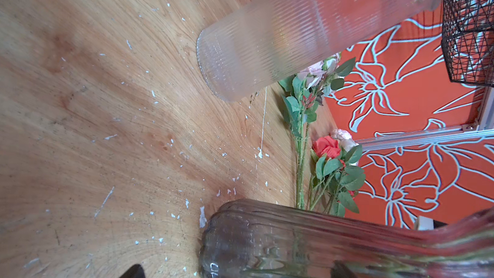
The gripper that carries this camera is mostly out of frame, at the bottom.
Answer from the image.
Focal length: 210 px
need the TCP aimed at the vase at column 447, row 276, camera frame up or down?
down
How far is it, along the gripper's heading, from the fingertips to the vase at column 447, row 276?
0.008 m
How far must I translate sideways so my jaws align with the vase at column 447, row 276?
right by 0.112 m
